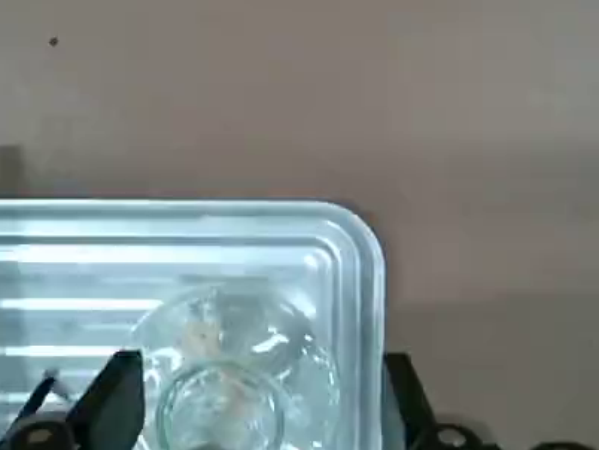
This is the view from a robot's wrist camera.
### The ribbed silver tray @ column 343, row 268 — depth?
Approximately 23.7 centimeters.

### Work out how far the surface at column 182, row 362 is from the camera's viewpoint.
Approximately 23.1 centimeters.

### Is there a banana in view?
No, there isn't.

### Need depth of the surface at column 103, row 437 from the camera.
Approximately 12.0 centimeters.

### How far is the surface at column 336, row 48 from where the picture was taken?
Approximately 22.8 centimeters.

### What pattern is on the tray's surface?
It has raised parallel ridges.

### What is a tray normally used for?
Holding or carrying items.

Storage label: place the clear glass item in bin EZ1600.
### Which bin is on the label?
The label says bin EZ1600.

